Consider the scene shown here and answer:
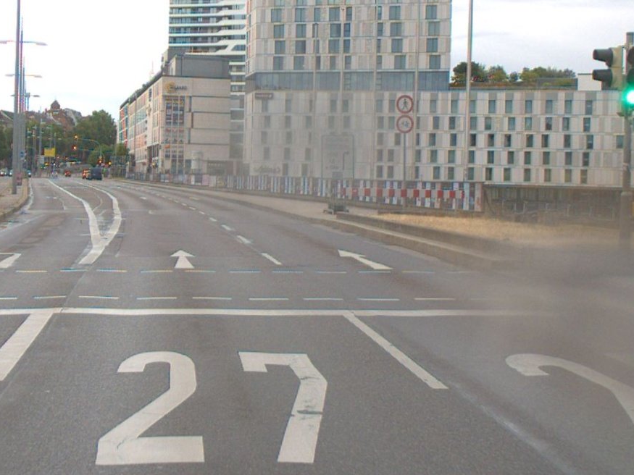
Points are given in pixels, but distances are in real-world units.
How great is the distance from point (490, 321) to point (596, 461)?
6110mm

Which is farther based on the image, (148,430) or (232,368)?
(232,368)

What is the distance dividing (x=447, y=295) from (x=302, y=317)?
10.2ft

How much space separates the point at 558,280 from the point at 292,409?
10053 millimetres

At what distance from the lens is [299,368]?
9.37 meters

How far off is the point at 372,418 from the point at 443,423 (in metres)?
0.44

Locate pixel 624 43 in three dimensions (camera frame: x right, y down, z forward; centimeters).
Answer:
(441, -267, 1723)

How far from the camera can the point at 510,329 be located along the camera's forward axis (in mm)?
11907

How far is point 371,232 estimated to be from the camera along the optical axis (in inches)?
1180

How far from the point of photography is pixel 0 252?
22.8m

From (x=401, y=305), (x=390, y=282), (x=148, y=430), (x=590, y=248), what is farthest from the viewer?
(x=590, y=248)

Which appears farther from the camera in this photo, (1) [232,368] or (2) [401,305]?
(2) [401,305]

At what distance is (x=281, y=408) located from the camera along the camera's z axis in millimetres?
7806

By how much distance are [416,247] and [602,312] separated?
11026mm

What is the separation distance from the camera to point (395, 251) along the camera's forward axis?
77.3 feet

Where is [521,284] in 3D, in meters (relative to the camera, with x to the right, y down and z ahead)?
(2.82, 0.62, 16.65)

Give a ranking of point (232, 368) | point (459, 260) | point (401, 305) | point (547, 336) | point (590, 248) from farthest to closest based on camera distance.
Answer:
point (459, 260) > point (590, 248) > point (401, 305) > point (547, 336) > point (232, 368)

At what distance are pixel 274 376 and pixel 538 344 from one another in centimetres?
300

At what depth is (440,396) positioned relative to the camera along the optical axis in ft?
27.3

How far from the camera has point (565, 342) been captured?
11.0 m

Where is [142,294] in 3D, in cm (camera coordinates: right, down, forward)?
(-224, 70, 1500)

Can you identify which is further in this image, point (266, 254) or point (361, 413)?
point (266, 254)

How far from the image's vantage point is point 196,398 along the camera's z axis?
8048 mm
